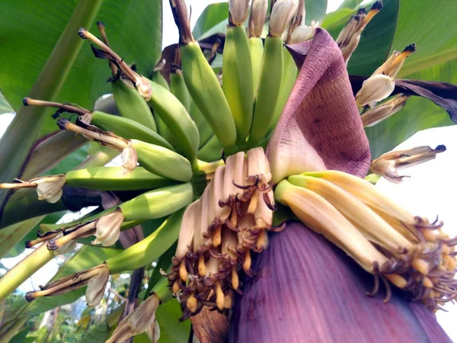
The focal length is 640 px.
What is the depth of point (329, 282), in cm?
41.8
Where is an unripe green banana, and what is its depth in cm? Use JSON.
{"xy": [238, 80], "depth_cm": 51.6}
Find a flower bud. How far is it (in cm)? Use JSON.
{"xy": [403, 161], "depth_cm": 56.4}
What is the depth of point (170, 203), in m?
0.509
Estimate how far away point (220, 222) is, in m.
0.443
